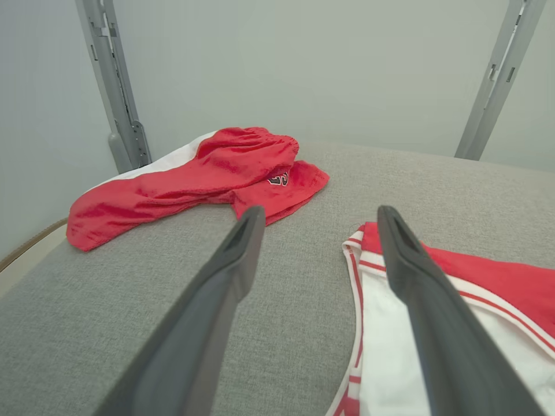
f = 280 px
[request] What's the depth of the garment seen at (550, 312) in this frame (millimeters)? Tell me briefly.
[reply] Close to 181 mm.
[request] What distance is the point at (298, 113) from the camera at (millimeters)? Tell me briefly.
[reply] About 790 mm from the camera.
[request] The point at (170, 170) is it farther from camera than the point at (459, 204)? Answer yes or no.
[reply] Yes
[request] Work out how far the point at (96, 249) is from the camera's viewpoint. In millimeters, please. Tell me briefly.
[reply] Close to 295 mm.
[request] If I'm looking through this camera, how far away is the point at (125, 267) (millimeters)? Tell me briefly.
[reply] Approximately 271 mm.
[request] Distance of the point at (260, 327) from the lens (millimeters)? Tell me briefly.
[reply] 220 mm, roughly.
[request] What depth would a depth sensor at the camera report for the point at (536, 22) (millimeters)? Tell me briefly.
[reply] The camera is 537 mm from the point at (536, 22).
